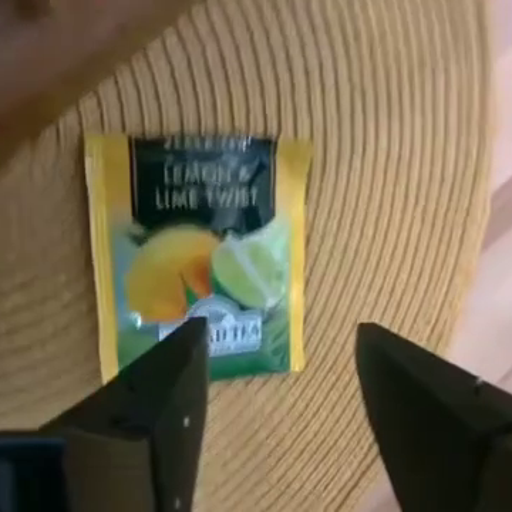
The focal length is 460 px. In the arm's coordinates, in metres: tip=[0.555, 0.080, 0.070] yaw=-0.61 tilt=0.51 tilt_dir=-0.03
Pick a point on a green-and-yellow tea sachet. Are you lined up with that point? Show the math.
Green-and-yellow tea sachet: at (201, 256)
Going straight down, the gripper lands at: (226, 312)
Gap right in the image ~ -0.008 m
Gap up in the image ~ 0.017 m
Image right, in the arm's axes = (cos(yaw), sin(yaw)) = (cos(-0.61), sin(-0.61)) = (0.820, -0.573)
Image up, in the arm's axes = (-sin(yaw), cos(yaw)) = (0.573, 0.820)
Move = gap right * image right + gap up * image up = -0.008 * (0.820, -0.573) + 0.017 * (0.573, 0.820) = (0.003, 0.019) m
Target = tip + move = (0.555, 0.080) + (0.003, 0.019) = (0.558, 0.099) m
Distance to move = sqrt(0.003**2 + 0.019**2) = 0.019 m
Lined up (within 0.02 m)? 0.019 < 0.02, so yes
